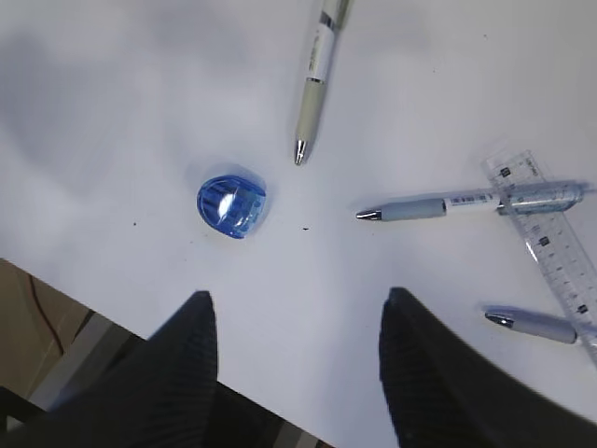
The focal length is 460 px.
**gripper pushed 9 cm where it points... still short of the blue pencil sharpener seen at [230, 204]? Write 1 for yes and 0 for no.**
1

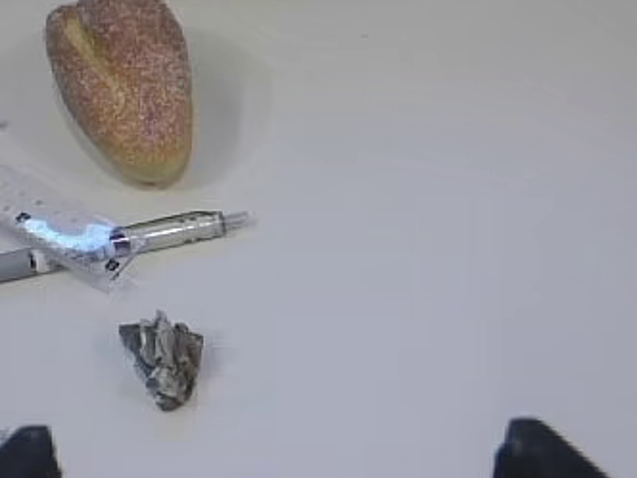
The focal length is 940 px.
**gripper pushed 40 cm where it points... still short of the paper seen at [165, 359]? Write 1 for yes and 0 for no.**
0

